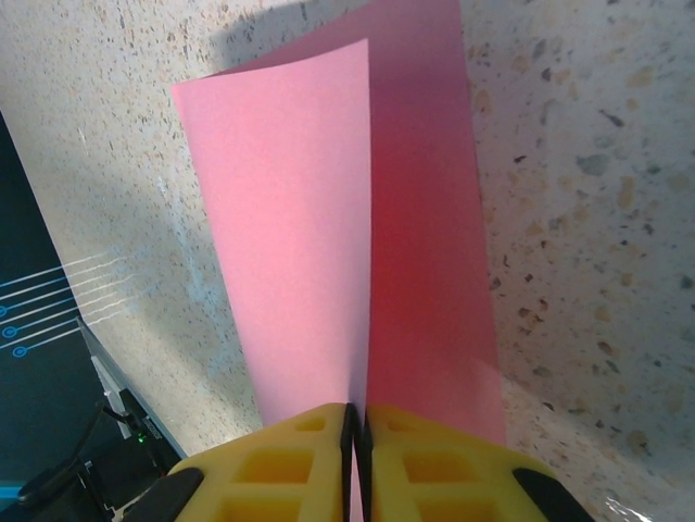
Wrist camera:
does the camera sit more than 3.3 centimeters from the surface at (593, 63)
Answer:
yes
Estimate, in the real 3D scene, the distance from the surface at (28, 197) to the surface at (118, 488). Measure in cm.
Answer:
43.4 centimeters
Judging from the image, how far is the surface at (73, 348) from the surface at (151, 369) in cm?
Answer:
42.7 centimeters
the surface at (420, 199) or the surface at (151, 369) nearer to camera
Answer:
the surface at (420, 199)
Who's farther from the camera here, the surface at (73, 348) or the surface at (28, 197)?
Answer:
the surface at (73, 348)
Please tell me the depth of the surface at (40, 84) as seen from the camera. Measure in cm.
Answer:
31.2 centimeters
please estimate depth for the surface at (118, 488)
Measure in cm.
Answer:
43.8 centimeters
how far the surface at (593, 63) from the surface at (420, 199)
Measure in cm.
Answer:
4.0 centimeters
